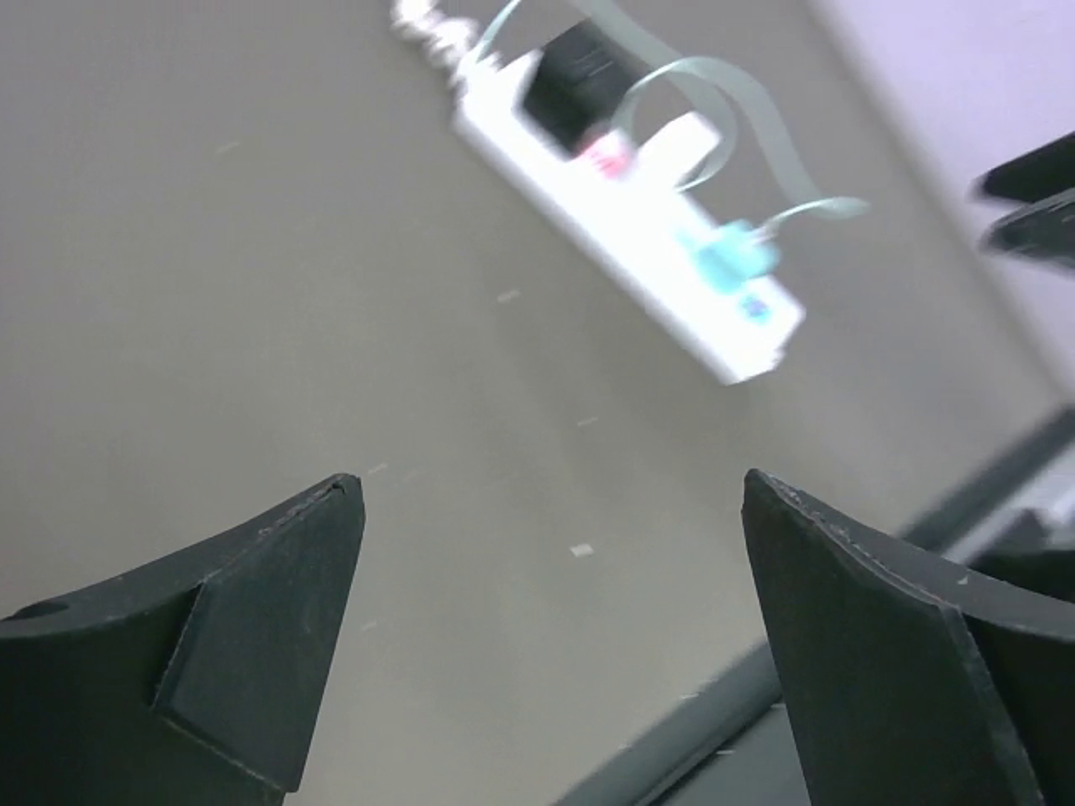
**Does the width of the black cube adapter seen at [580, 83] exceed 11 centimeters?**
No

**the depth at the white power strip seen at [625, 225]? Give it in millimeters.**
498 millimeters

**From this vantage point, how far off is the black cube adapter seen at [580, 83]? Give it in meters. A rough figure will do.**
0.44 meters

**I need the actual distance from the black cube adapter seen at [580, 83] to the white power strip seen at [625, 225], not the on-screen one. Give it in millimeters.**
106 millimeters

